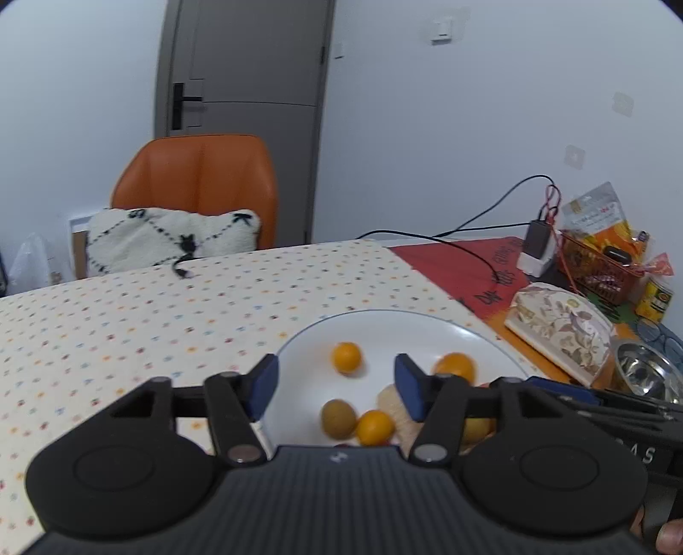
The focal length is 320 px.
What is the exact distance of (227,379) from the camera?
0.323 ft

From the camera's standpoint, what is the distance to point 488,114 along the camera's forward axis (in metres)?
0.747

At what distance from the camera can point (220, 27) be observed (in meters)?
1.057

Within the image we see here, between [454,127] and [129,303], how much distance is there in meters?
0.976

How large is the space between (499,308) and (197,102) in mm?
1500

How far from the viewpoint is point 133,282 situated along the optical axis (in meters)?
0.349

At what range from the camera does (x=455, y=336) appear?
267 millimetres

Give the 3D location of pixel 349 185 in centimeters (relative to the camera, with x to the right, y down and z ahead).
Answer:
(5.5, -47.1, 144.4)

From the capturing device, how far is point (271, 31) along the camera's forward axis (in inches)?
46.58

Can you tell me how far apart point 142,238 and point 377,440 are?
695 mm

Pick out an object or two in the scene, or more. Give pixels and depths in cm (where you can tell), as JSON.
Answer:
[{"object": "white cushion", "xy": [171, 239], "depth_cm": 66.9}, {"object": "steel bowl", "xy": [645, 372]}, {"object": "orange chair", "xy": [197, 184], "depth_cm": 77.3}, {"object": "grey door", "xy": [252, 86], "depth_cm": 129.7}, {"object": "orange basket", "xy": [598, 265], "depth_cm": 46.9}]

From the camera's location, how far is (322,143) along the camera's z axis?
62.84 inches

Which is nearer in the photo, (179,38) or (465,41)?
(465,41)

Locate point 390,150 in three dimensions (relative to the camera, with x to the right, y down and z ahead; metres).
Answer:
(0.206, -0.529, 1.154)

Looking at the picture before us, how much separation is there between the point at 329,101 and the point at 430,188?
0.852m

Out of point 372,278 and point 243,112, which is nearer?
point 372,278

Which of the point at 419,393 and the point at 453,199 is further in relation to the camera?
the point at 453,199

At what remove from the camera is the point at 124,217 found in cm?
62.8
